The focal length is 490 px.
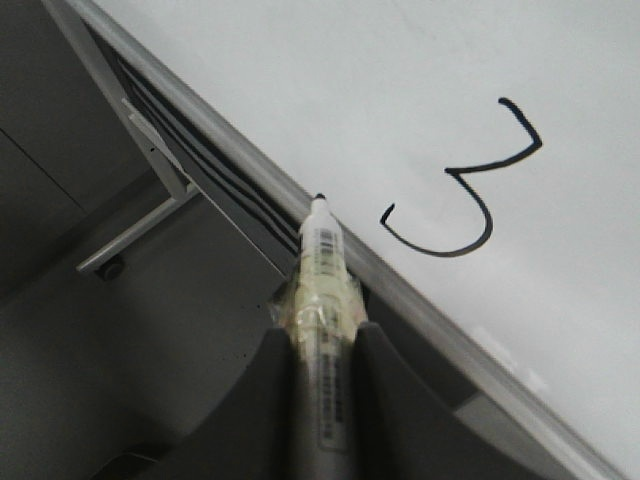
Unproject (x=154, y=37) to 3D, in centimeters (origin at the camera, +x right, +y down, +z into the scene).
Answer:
(-11.9, -13.4, 34.5)

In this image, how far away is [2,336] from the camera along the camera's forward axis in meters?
1.146

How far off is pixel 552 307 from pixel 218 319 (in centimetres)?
99.3

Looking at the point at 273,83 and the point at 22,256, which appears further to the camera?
the point at 22,256

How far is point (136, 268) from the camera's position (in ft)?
3.956

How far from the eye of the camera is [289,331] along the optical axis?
0.363ft

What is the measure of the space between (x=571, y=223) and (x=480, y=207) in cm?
3.8

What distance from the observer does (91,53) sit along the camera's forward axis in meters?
0.749

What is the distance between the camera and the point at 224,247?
1205 millimetres

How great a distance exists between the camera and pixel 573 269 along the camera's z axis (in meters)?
0.203

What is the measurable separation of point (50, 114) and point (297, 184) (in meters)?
0.801

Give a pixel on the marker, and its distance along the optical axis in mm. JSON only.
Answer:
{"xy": [326, 270], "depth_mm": 134}

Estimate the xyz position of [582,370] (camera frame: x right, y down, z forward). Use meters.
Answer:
(0.112, 0.061, 0.213)

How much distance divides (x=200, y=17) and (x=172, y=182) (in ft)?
2.865

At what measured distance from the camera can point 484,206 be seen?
8.68 inches

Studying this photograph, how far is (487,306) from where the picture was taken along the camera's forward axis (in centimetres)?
23.5

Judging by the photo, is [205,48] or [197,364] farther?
[197,364]

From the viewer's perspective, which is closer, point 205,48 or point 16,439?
point 205,48
